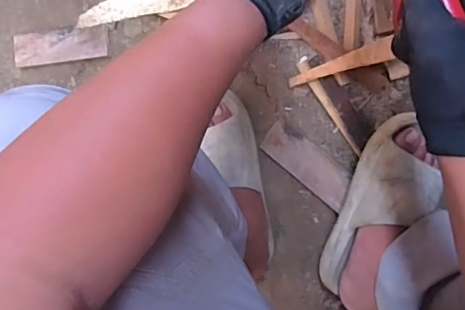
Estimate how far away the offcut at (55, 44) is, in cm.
83.7
